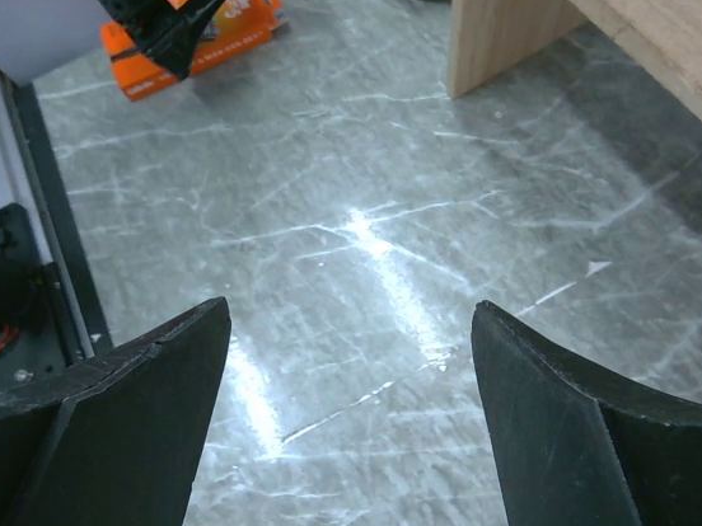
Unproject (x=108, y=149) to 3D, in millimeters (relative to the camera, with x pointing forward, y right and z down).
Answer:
(543, -263, -124)

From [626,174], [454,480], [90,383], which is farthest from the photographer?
[626,174]

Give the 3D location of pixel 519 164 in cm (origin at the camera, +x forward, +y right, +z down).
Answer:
(47.3, 16.2, -9.5)

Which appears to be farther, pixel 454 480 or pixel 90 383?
pixel 454 480

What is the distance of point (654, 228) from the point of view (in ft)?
1.430

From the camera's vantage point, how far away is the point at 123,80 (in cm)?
54.1

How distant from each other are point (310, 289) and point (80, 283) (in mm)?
231

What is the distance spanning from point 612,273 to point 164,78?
19.62 inches

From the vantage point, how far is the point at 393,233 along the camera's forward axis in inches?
18.41

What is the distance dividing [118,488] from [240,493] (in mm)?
361

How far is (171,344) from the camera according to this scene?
108 mm

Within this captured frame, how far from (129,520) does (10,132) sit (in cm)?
61.9

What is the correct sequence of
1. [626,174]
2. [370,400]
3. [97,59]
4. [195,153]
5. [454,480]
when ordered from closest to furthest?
[454,480] → [370,400] → [626,174] → [195,153] → [97,59]

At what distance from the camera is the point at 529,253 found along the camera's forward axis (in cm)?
44.4

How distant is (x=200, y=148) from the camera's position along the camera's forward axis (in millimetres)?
528

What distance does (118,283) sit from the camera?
0.489 meters

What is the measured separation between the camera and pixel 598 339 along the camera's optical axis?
413 mm

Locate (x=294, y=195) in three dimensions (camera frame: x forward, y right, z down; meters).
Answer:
(0.494, -0.056, -0.067)

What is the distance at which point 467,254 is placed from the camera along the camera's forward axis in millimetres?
451

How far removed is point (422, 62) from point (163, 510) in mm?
510

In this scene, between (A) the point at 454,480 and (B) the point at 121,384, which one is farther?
(A) the point at 454,480

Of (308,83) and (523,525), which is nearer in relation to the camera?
(523,525)

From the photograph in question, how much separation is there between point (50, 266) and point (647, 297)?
55.8 cm
